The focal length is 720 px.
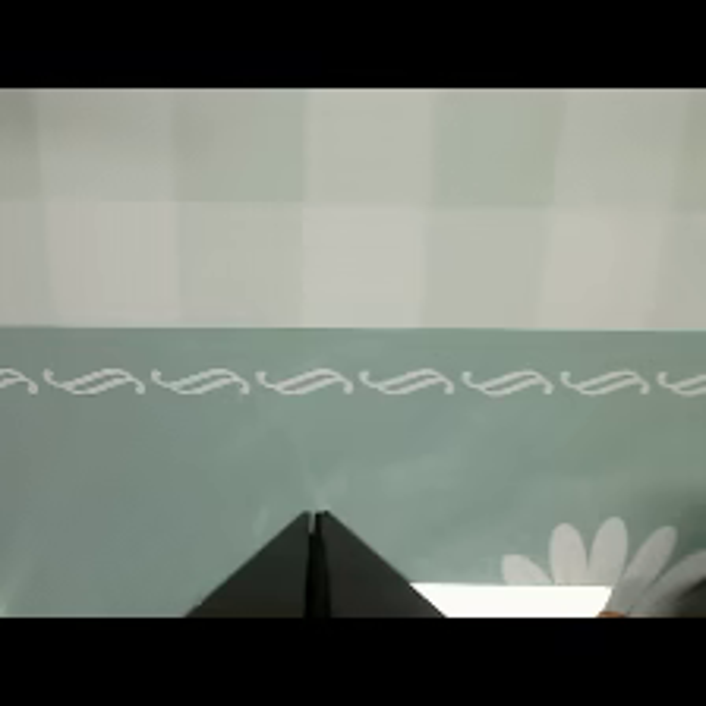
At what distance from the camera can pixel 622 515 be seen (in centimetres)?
29.9

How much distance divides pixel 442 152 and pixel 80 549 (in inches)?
7.86

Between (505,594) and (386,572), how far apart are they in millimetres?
180

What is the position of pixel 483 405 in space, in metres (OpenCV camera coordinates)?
(0.068, 0.005, 0.278)

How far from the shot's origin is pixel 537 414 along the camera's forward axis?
282 millimetres

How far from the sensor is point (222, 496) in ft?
0.925

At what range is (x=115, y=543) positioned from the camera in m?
0.284

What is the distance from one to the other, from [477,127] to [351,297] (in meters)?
0.070

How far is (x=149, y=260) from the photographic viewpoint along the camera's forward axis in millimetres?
248

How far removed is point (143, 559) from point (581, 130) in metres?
0.226

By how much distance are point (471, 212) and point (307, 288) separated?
6.3 centimetres

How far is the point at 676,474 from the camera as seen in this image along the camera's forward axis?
295 millimetres

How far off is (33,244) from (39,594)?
0.138 meters

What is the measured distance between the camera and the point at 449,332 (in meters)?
0.267

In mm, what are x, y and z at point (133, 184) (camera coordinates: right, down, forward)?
(-57, -69, 239)

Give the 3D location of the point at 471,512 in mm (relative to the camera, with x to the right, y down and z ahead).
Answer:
(66, 48, 289)

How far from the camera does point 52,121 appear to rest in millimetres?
229

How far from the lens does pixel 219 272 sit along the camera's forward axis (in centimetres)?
25.2
